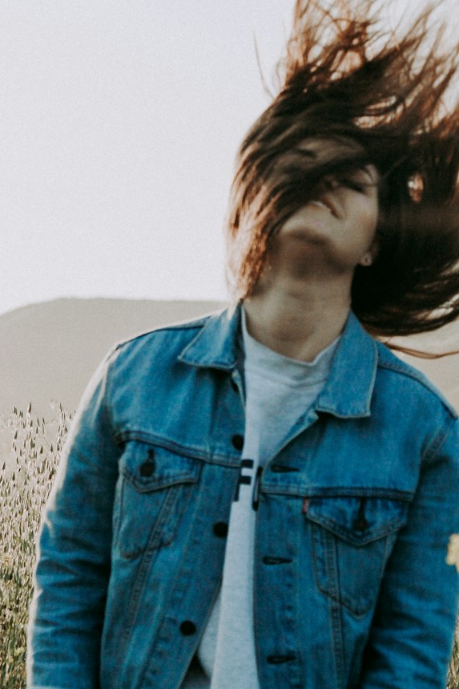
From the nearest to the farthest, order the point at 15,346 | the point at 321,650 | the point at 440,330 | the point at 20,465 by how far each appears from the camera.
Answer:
the point at 321,650
the point at 440,330
the point at 20,465
the point at 15,346

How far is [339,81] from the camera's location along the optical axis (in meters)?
1.47

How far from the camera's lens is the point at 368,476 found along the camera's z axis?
1.31 metres

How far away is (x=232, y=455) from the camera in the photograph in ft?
4.32

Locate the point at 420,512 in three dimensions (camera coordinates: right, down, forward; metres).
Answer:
(0.28, 0.24, 1.31)

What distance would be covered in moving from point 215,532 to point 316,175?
53 centimetres

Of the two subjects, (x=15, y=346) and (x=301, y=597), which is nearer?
(x=301, y=597)

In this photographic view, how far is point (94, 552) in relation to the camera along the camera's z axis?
1.34 meters

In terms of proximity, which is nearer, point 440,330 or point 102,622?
point 102,622

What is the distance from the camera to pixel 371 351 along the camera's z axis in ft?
4.64

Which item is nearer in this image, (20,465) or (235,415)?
(235,415)

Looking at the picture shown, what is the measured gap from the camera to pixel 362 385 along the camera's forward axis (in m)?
1.35

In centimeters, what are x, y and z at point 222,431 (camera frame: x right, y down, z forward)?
(-1, 13, 133)

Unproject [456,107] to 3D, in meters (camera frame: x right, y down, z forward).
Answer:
(0.38, -0.40, 1.56)

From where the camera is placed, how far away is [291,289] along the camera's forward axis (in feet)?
4.44

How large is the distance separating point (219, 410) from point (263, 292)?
19 cm

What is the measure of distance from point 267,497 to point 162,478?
15 centimetres

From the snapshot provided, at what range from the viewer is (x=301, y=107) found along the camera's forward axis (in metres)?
1.46

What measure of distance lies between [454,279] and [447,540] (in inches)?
20.5

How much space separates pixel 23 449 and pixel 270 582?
6.12ft

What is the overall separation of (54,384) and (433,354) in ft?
102

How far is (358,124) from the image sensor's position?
1.44 metres

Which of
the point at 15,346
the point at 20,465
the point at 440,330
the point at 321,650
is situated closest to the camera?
the point at 321,650
